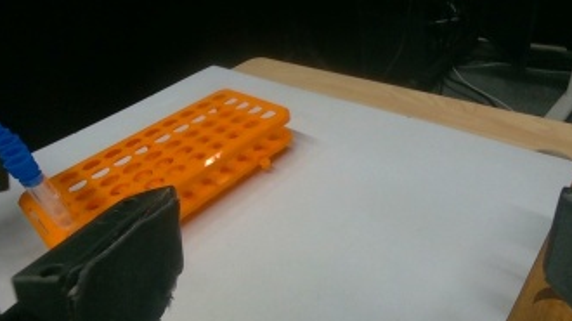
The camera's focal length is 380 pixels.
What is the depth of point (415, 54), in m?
1.59
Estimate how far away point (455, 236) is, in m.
0.29
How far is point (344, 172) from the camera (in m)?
0.38
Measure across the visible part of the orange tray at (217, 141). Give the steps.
Physical size ≈ 24.1 cm
Opposite edges: (42, 237), (286, 110)
Apparent size = sqrt((286 - 42)^2 + (237 - 110)^2) = 275 px
